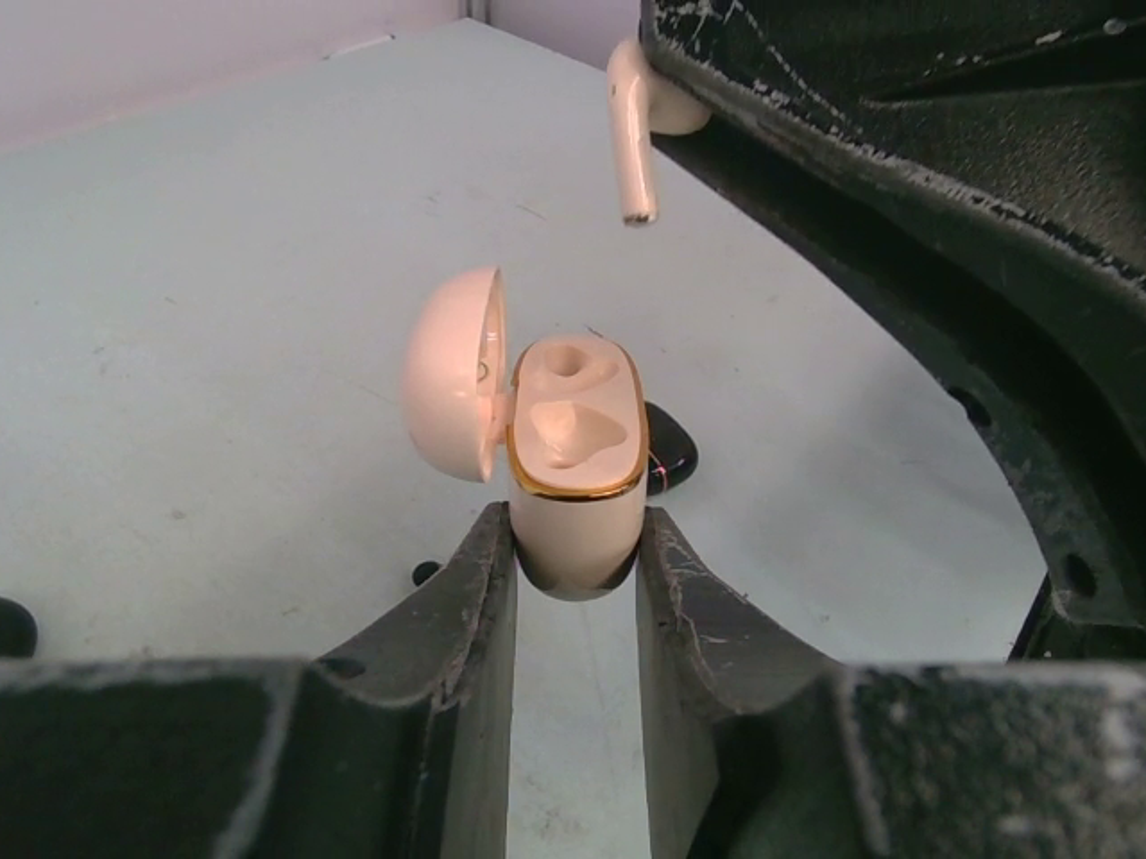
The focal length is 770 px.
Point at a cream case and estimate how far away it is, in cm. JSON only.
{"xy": [563, 410], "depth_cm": 13.0}
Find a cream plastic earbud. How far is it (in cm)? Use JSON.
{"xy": [652, 106], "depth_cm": 12.3}
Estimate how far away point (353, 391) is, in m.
0.41
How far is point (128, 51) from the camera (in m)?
0.59
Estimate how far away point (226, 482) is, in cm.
36.0
